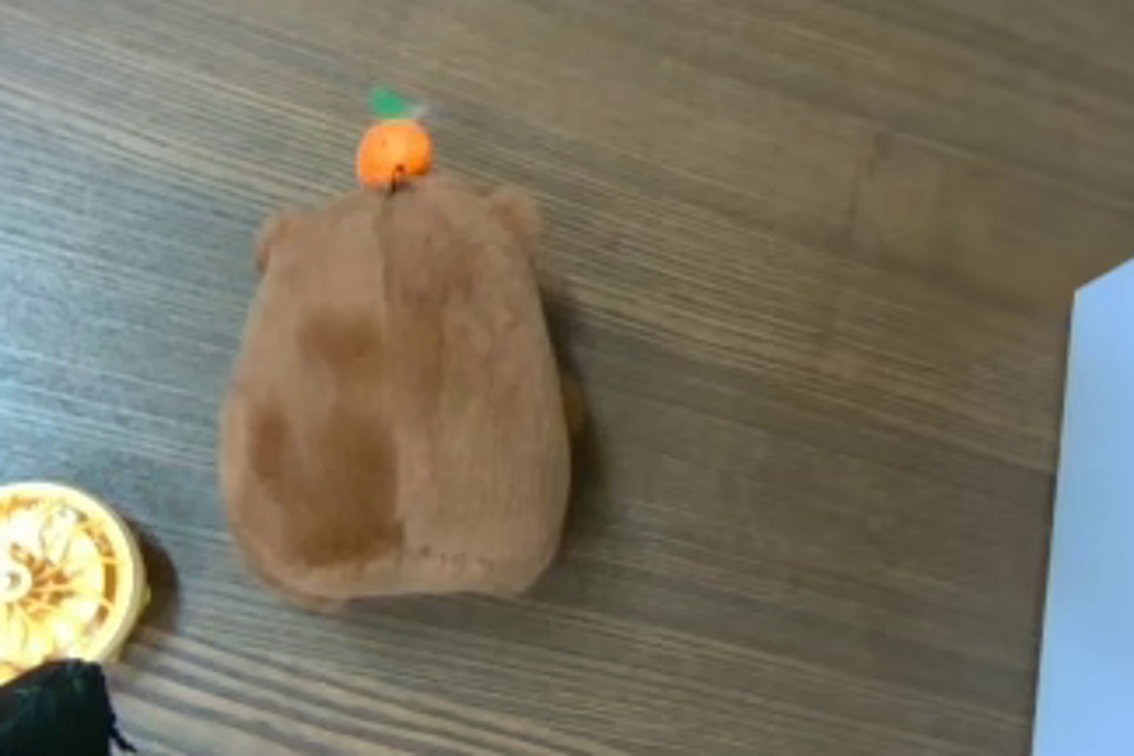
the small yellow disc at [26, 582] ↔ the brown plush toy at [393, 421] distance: 10.5 centimeters
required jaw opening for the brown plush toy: 7.5 centimeters
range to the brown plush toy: 25.3 centimeters
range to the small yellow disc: 27.4 centimeters
